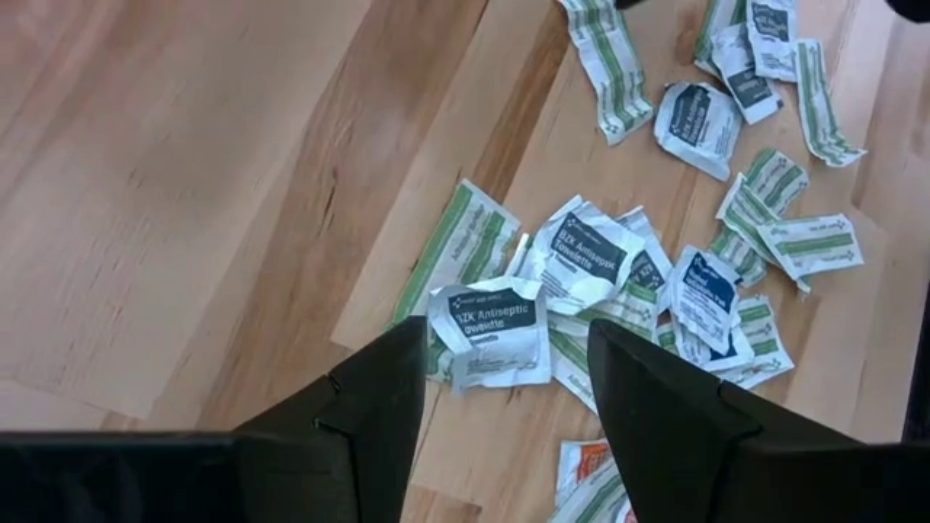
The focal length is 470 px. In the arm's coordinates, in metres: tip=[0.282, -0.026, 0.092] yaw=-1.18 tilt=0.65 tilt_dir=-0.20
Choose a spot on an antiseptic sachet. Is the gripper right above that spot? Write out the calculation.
Antiseptic sachet: pixel (494, 323)
Going straight down, the gripper lands at: (408, 349)
Offset right in the image: about 0.035 m
Offset up in the image: about 0.011 m
Image right, in the arm's axes = (cos(yaw), sin(yaw)) = (cos(-1.18), sin(-1.18)) = (0.381, -0.925)
Image up, in the arm's axes = (-sin(yaw), cos(yaw)) = (0.925, 0.381)
Move = offset right * image right + offset up * image up = 0.035 * (0.381, -0.925) + 0.011 * (0.925, 0.381) = (0.024, -0.028) m
New position = tip + move = (0.282, -0.026) + (0.024, -0.028) = (0.306, -0.054) m
Length of the move = sqrt(0.024^2 + (-0.028)^2) = 0.037 m
Lined up (within 0.02 m)? 0.037 >= 0.02, so no
